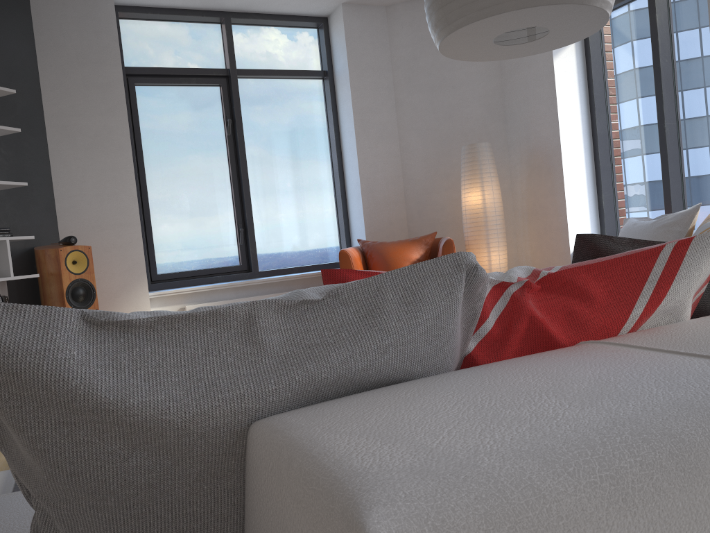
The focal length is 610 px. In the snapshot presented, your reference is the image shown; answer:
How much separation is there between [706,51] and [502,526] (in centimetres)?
478

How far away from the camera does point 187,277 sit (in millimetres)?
5446

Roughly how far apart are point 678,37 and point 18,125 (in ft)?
15.5

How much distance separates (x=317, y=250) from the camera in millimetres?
5975

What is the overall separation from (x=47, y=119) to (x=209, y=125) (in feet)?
4.53

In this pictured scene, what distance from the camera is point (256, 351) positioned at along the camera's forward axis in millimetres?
578

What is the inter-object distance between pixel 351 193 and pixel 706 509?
18.1ft

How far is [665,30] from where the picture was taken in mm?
4415

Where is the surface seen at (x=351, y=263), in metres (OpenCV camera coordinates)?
(-0.02, -0.02, 4.63)

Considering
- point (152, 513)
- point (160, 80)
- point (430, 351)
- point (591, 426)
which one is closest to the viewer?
point (591, 426)

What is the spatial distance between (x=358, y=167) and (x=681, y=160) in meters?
2.63

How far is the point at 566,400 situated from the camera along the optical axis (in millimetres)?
461

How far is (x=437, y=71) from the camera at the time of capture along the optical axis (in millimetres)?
5644

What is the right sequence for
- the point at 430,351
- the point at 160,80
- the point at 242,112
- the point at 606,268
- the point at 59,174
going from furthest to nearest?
the point at 242,112
the point at 160,80
the point at 59,174
the point at 606,268
the point at 430,351

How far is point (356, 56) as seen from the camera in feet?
18.5

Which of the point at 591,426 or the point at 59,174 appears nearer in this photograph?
the point at 591,426

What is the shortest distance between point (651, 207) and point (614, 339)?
454 centimetres

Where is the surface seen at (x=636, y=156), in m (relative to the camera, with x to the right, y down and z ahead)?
(2.20, -0.86, 4.81)

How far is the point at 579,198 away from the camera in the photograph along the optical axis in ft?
16.3

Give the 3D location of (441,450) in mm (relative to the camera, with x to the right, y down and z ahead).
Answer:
(55, 118, 395)

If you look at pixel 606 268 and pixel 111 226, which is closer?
pixel 606 268

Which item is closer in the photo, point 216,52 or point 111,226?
point 111,226

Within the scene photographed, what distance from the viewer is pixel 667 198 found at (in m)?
4.46
